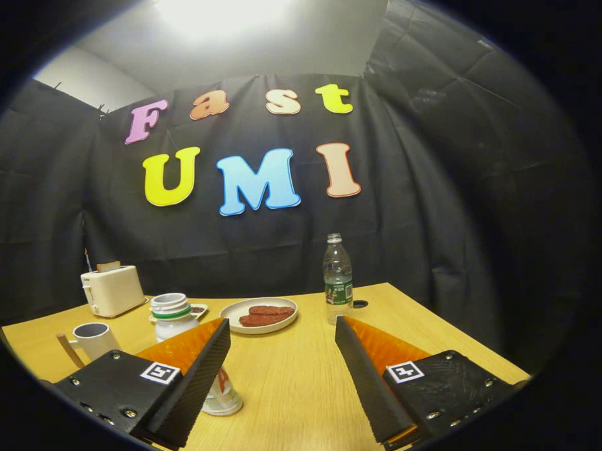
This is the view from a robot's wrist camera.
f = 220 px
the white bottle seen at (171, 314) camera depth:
15 cm.
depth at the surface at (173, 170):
80 cm.
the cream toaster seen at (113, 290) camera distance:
44 cm.
